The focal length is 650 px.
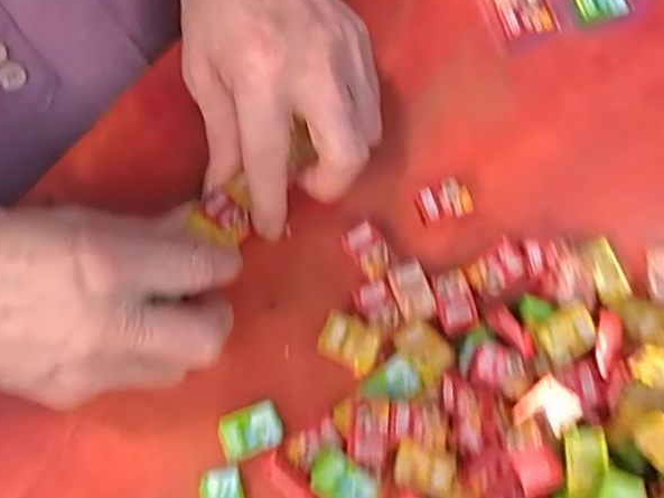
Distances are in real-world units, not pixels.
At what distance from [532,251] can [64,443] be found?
23.3 cm

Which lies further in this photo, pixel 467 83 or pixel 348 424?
pixel 467 83

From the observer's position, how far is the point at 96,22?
0.302 m

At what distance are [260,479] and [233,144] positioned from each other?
0.150 m

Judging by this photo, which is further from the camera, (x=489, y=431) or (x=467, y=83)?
(x=467, y=83)

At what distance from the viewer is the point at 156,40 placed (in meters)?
0.336

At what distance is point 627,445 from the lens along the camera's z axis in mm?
274

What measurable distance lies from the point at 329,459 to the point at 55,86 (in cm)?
22.4

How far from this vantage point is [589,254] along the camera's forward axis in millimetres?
314

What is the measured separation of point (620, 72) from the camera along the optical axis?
1.125ft

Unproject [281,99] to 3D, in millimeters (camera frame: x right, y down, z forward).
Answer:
(-21, -62, 267)

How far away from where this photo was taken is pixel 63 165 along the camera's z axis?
30.8 cm

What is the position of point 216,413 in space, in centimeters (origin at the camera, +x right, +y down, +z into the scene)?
(-5.2, 7.4, 28.8)

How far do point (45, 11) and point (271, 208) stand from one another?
13.2 cm

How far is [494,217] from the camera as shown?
0.315m

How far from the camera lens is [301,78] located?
266 mm

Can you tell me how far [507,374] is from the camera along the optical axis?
0.284 meters

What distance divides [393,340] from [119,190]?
0.150 meters

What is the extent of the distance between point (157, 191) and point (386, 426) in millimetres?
154

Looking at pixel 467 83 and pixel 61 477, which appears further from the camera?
pixel 467 83

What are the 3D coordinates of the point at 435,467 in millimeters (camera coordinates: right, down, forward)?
(44, 94, 282)

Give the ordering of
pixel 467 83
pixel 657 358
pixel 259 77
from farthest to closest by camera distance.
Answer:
pixel 467 83, pixel 657 358, pixel 259 77

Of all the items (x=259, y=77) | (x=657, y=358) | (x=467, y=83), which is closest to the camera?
(x=259, y=77)
